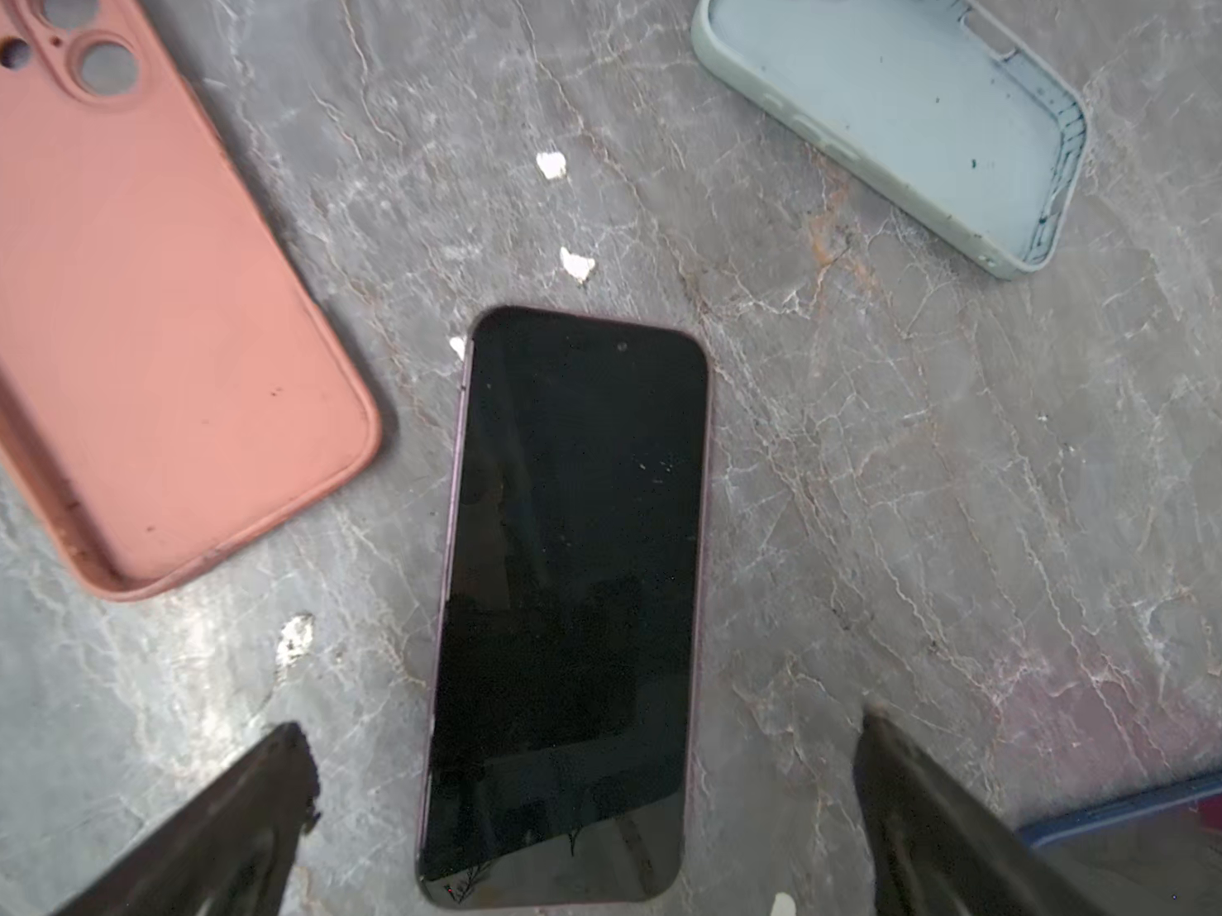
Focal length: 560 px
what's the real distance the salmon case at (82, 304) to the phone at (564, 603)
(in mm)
142 millimeters
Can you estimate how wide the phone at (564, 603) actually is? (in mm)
74 millimeters
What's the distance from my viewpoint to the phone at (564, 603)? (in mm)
158 millimeters
